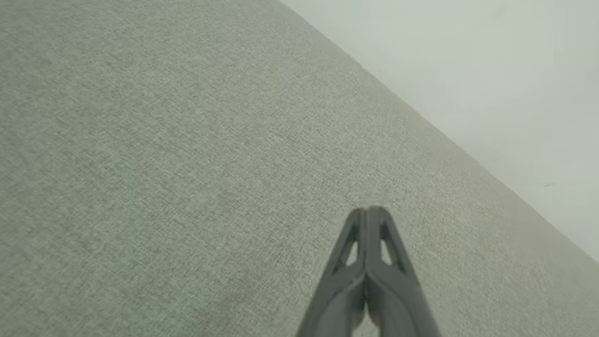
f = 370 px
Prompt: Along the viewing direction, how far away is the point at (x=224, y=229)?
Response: 19.5 centimeters or so.

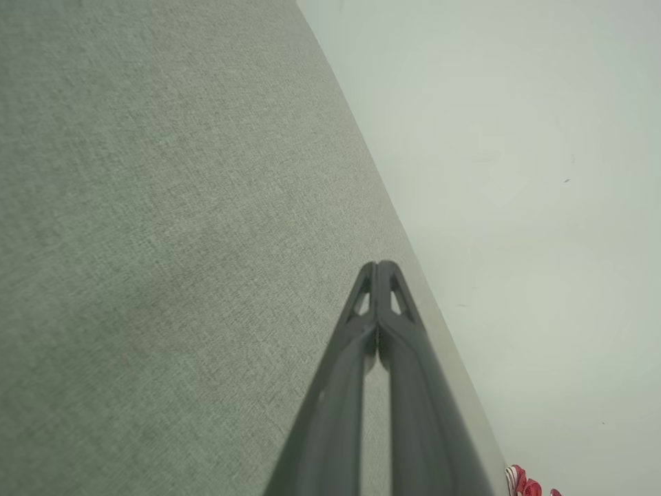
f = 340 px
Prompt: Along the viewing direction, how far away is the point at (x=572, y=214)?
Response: 54.9 centimeters or so.

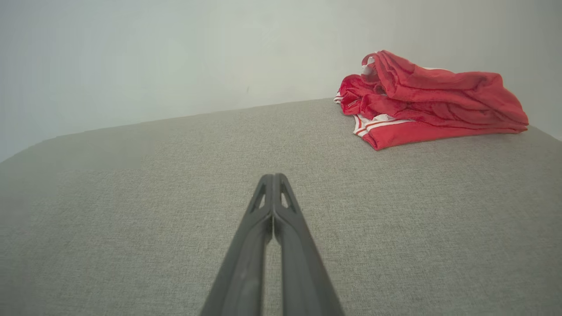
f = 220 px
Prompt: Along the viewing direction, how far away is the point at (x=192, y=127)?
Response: 39.2 centimeters or so.

